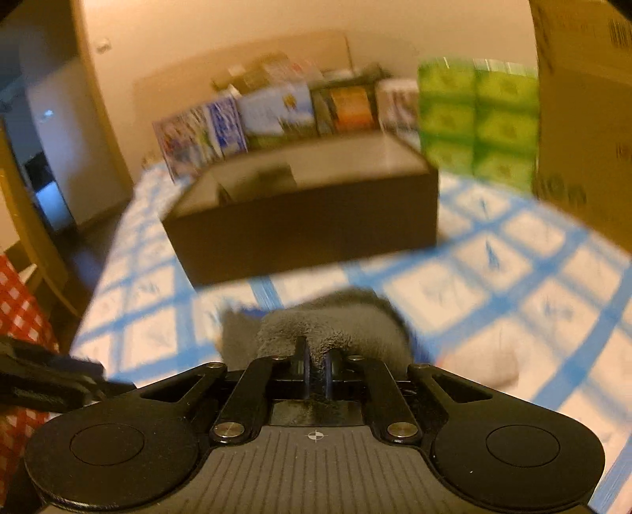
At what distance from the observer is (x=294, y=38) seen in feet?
4.552

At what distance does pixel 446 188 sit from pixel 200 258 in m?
0.448

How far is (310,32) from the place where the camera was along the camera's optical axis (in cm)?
140.1

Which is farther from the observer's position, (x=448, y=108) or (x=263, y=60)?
(x=263, y=60)

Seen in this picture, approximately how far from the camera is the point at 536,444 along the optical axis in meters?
0.042

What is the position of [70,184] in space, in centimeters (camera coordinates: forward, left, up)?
(209.9, 247.7, 89.4)

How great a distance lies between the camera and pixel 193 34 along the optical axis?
117.8 centimetres

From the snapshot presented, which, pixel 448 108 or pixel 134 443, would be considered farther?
pixel 448 108

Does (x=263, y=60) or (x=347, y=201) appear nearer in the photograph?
(x=347, y=201)

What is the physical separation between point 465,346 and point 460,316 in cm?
3.8

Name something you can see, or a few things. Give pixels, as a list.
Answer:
- grey fleece cloth (339, 320)

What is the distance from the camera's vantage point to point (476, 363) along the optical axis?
23.4 centimetres

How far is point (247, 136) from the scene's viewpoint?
93.7 cm

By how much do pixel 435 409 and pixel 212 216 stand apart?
0.319m

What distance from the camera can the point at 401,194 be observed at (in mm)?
323

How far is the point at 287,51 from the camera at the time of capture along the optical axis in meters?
1.423

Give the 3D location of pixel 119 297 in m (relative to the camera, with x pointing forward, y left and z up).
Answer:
(0.415, 0.329, -0.041)

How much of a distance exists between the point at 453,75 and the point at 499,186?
242mm
